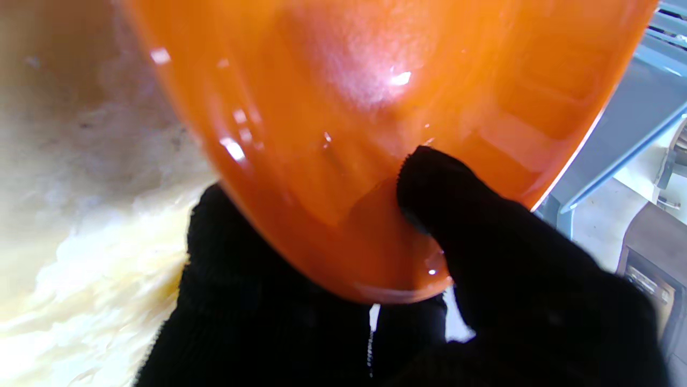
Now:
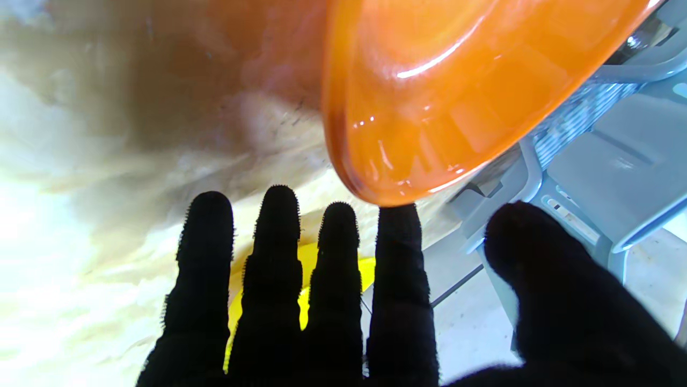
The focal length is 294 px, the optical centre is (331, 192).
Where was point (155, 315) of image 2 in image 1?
[89, 349]
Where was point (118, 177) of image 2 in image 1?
out of view
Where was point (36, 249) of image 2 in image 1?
out of view
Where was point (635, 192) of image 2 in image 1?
[581, 154]
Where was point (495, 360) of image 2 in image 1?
hidden
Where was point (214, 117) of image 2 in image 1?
[78, 138]
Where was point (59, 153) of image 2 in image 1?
out of view
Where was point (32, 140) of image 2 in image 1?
out of view
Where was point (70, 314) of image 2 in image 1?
out of view
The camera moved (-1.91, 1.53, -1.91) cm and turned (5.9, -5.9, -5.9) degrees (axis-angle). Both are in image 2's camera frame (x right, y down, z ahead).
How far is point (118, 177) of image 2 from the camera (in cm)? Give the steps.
Same point in image 1: out of view, so can't triangulate
Estimated depth ≈ 11.1 cm
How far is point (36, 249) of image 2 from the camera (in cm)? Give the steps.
Same point in image 1: out of view, so can't triangulate
Estimated depth ≈ 11.3 cm
